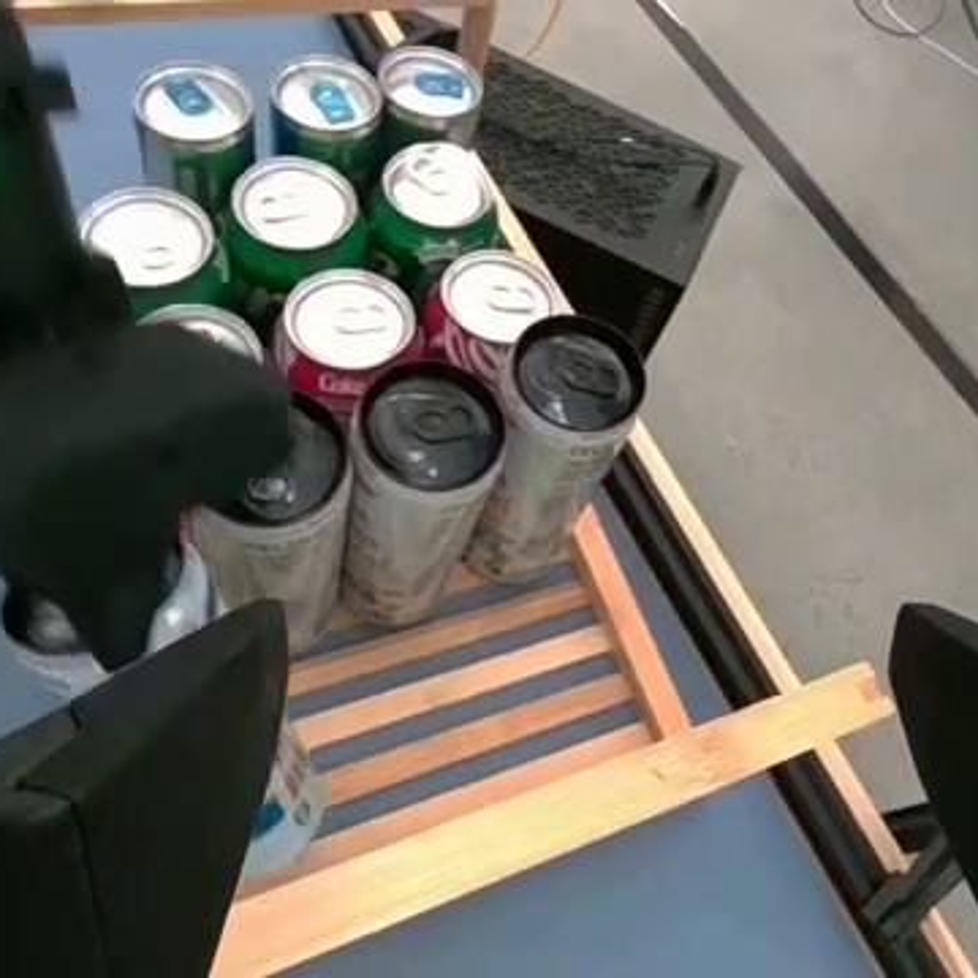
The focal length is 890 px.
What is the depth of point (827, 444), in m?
1.628
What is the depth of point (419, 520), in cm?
32.5
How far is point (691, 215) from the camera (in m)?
1.019
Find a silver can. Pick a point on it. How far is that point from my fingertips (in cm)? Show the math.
Where the fingertips would meet: pixel (599, 644), depth ≈ 10.9 cm
Silver can: pixel (194, 99), depth ≈ 39.4 cm
Ahead = object depth - fingertip depth = 39.4 - 10.9 = 28.5 cm
Right of the fingertips ≈ -15.4 cm
Down from the fingertips ≈ -19.6 cm
Total distance = √(ahead² + right² + down²) = √(28.5² + (-15.4)² + (-19.6)²) = 37.9 cm
